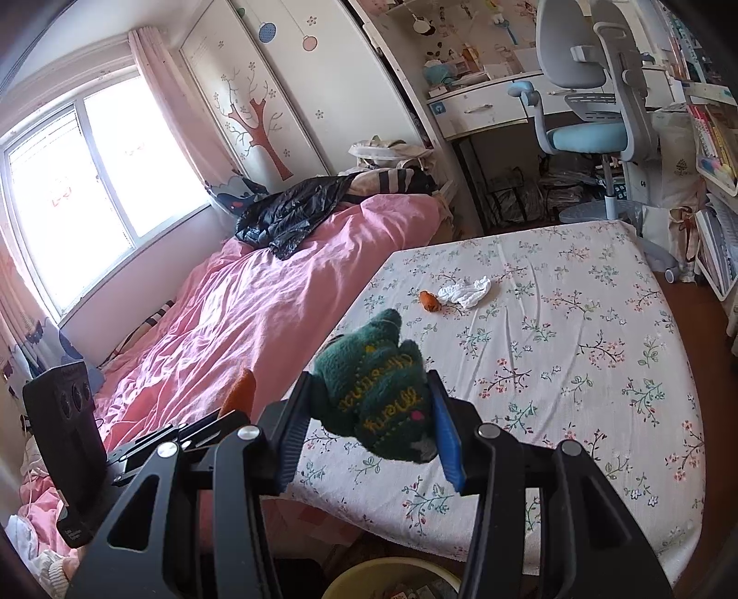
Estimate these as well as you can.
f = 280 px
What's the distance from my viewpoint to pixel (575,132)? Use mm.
525 mm
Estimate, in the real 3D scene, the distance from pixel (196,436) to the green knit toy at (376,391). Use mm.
134 mm
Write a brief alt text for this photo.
Gripper holding a green plush item in a bedroom
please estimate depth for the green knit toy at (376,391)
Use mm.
101 mm
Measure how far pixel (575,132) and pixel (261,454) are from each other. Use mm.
946 mm
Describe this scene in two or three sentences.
A black gripper holds a dark green plush item with yellow lettering in a bedroom, above a surface covered by a white floral cloth. A bed with rumpled pink bedding sits beside a bright window on the left. At the back are a wardrobe with a tree decoration, a desk and a grey and blue swivel chair.
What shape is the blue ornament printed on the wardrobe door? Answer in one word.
Round
